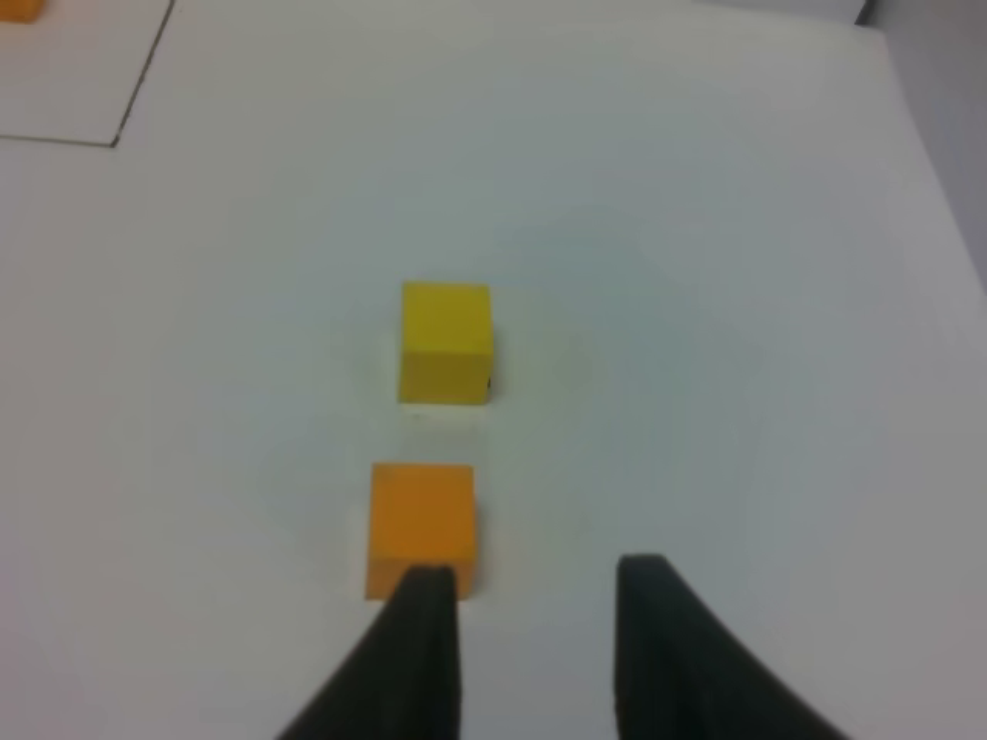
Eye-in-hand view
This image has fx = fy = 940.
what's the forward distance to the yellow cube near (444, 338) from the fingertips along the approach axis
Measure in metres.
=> 0.281 metres or so.
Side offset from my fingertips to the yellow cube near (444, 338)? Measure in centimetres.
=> Close to 1.6 centimetres left.
